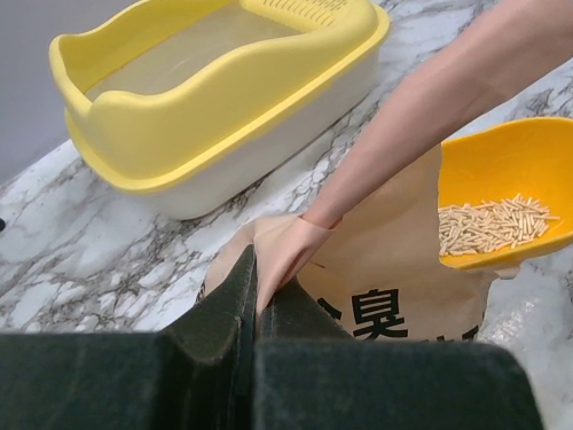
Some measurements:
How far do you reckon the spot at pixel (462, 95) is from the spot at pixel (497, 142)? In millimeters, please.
Just about 131 mm.
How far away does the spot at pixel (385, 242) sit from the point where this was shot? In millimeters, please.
134 mm, roughly.
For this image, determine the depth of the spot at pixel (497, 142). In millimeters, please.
206 mm from the camera.
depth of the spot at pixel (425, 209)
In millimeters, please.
About 132 mm.
